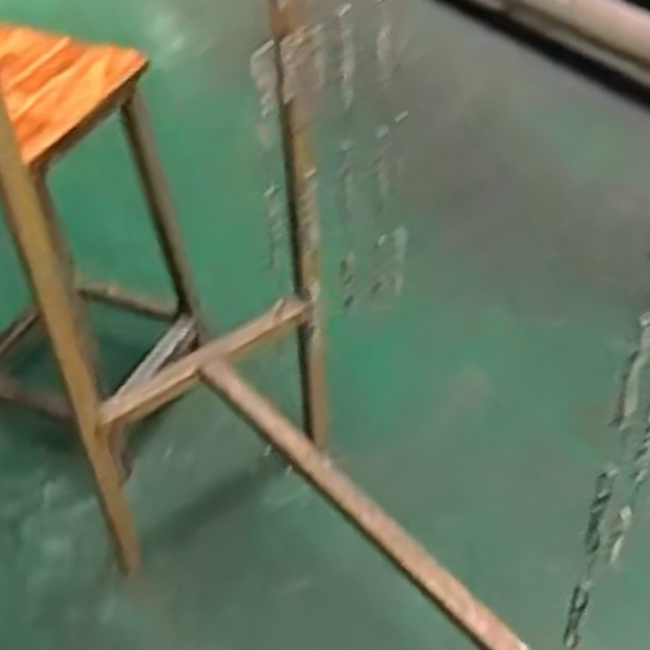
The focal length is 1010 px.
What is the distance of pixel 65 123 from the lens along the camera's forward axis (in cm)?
134.0

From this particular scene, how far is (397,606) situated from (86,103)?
79.6 cm

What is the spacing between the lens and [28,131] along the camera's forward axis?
1.32m

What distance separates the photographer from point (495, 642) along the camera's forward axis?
3.496 feet

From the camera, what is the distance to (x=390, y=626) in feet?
4.43

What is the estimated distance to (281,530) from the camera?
1.55m

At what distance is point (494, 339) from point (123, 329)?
72.3cm

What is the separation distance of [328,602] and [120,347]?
32.19 inches

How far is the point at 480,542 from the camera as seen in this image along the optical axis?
157.9 centimetres

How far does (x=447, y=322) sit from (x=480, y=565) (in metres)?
0.47

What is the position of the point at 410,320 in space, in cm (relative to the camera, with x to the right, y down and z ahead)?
(14.6, -0.7, 172.4)

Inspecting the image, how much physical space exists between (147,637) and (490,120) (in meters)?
1.37

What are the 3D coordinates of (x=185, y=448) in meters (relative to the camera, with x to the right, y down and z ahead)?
(-0.237, 0.211, 1.722)

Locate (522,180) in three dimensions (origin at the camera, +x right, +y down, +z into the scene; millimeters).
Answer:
(413, -300, 2129)

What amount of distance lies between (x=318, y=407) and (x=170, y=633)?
0.41m

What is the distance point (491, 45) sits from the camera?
92.93 inches

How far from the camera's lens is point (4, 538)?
1627 millimetres

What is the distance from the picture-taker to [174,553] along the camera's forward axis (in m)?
1.61
